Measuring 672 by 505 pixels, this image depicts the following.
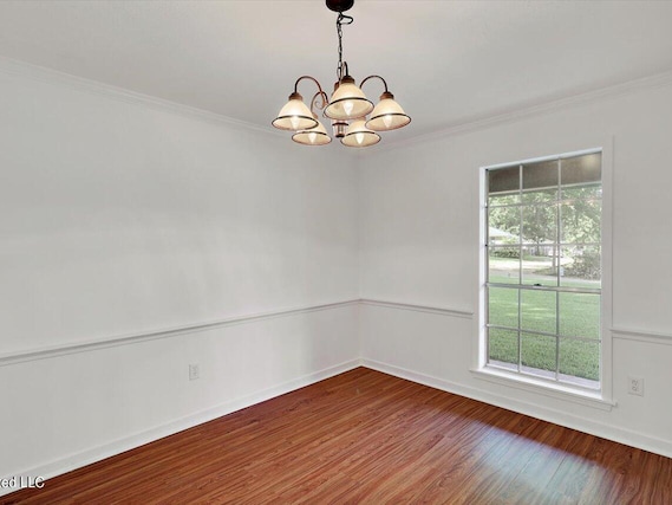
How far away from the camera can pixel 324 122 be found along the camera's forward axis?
3.36 meters

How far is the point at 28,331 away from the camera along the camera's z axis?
2232 mm

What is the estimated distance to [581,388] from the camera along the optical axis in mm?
3077

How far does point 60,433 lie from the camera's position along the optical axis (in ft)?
7.60

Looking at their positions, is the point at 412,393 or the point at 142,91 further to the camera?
the point at 412,393

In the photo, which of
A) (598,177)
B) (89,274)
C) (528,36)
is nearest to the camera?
(528,36)

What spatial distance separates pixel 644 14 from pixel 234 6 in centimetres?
201

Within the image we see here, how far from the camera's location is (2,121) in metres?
2.15

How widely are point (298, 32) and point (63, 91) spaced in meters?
1.64

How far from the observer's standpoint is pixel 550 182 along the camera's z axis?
3.25 meters

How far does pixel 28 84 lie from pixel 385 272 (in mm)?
3473

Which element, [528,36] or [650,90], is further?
[650,90]

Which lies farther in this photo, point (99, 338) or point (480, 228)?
point (480, 228)

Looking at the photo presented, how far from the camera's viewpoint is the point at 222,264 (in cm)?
319

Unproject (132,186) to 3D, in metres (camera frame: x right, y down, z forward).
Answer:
(-1.50, -0.49, 2.68)

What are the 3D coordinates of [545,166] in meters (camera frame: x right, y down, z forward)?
(1.80, -0.74, 3.28)

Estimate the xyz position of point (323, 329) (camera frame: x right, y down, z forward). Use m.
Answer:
(-0.15, 0.85, 4.09)

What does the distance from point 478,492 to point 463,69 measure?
2609 millimetres

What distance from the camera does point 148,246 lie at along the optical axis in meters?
2.75

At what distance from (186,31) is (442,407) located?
3417 mm

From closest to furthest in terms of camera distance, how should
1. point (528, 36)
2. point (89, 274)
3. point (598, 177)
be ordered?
1. point (528, 36)
2. point (89, 274)
3. point (598, 177)

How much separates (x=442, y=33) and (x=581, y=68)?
110 centimetres

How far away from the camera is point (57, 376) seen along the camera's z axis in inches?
91.4
